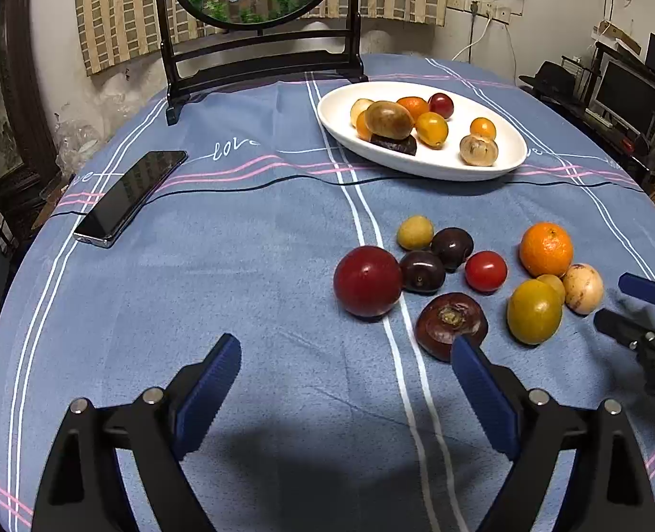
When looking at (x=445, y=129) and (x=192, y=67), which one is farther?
(x=192, y=67)

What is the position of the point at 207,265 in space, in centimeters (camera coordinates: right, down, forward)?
(-8.9, 0.0, 20.6)

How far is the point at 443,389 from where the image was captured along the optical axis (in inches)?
5.74

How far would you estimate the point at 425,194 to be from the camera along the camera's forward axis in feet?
0.823

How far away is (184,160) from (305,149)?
0.146 metres

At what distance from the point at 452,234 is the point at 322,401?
13.9 cm

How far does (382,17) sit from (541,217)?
102.8cm

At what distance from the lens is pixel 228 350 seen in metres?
0.102

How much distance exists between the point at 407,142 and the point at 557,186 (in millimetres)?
198

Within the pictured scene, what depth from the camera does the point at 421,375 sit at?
15.2 cm

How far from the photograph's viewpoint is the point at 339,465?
12.3 centimetres

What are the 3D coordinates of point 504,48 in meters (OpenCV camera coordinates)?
(0.801, -1.006, 0.886)

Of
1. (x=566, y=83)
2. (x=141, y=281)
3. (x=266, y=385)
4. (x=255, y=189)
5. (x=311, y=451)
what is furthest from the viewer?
(x=566, y=83)

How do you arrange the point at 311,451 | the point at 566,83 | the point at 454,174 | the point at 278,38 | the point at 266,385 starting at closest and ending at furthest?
1. the point at 311,451
2. the point at 266,385
3. the point at 454,174
4. the point at 278,38
5. the point at 566,83

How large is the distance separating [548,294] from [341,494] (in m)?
0.162

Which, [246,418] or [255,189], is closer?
[246,418]

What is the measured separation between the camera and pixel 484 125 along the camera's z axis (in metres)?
0.287

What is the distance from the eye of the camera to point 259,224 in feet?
0.751

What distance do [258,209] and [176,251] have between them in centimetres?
7.8

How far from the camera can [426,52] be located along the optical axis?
938mm

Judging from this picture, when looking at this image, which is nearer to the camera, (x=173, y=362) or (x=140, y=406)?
(x=140, y=406)

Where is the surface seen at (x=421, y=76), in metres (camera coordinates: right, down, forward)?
(0.184, -0.380, 0.475)

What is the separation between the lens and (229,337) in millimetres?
107
